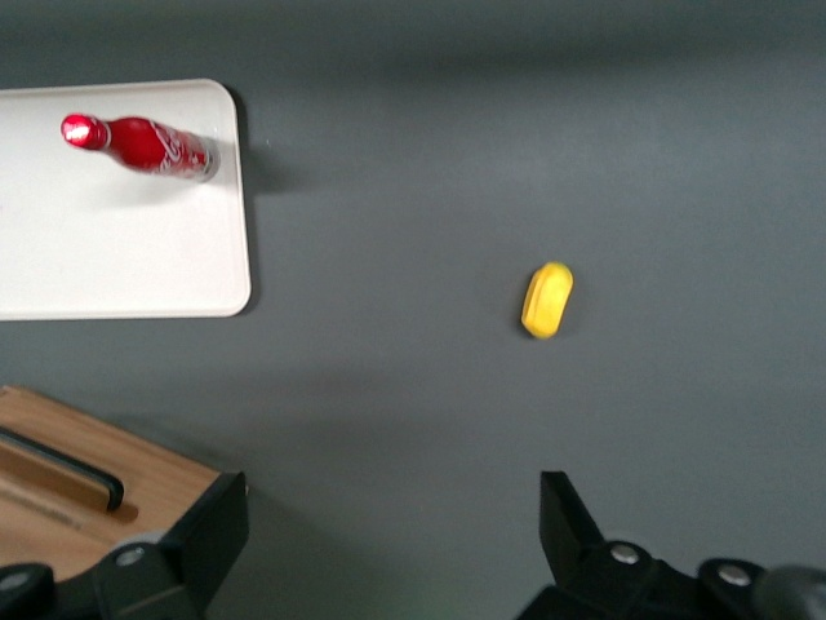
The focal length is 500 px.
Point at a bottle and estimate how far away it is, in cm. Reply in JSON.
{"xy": [145, 145], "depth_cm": 45.0}
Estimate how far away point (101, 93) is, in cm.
56.6
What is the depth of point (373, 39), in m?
0.543
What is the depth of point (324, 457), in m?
0.626
